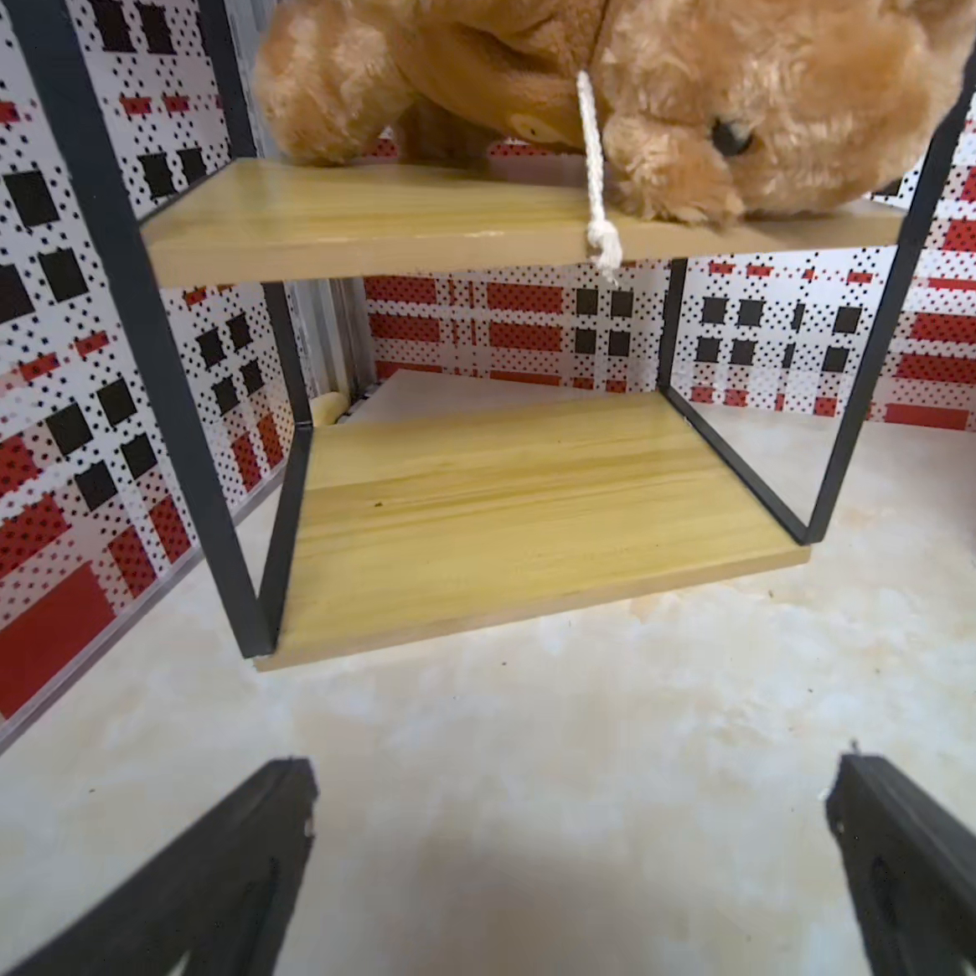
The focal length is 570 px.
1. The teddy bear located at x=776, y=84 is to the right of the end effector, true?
Yes
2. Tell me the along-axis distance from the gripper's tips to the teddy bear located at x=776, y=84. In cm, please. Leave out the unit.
13.2
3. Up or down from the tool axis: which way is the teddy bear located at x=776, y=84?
up
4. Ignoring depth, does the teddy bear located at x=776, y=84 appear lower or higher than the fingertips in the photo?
Higher
